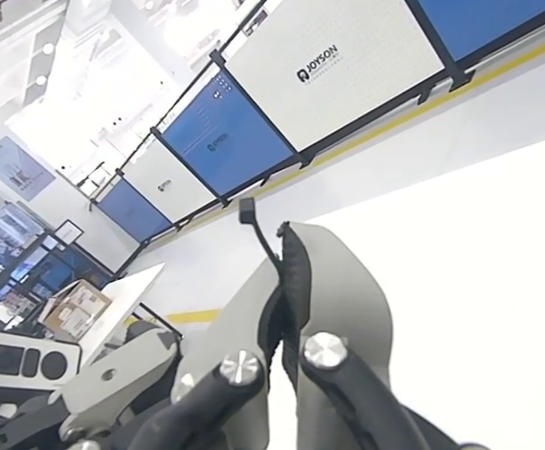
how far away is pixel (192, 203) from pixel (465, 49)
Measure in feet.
9.8
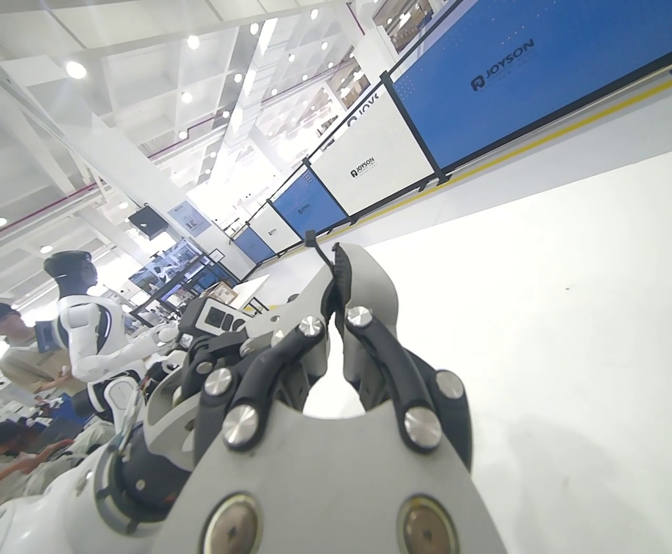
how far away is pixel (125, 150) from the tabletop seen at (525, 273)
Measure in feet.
18.4
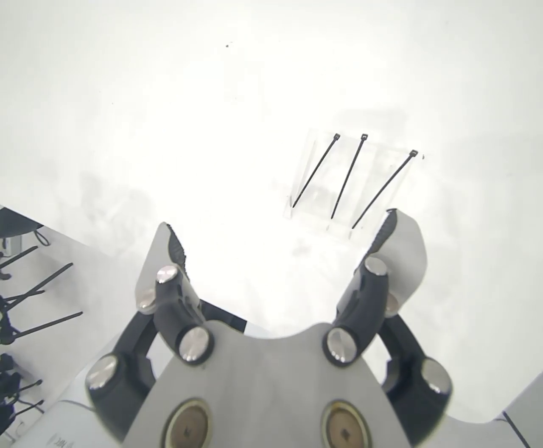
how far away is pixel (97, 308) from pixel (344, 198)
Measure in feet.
8.4
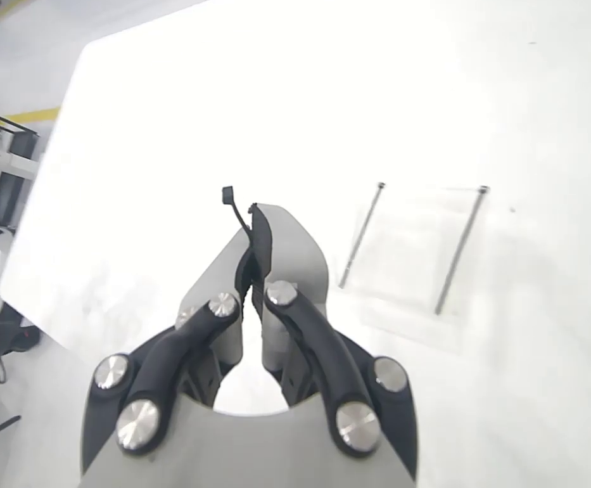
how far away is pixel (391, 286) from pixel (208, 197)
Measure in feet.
0.8
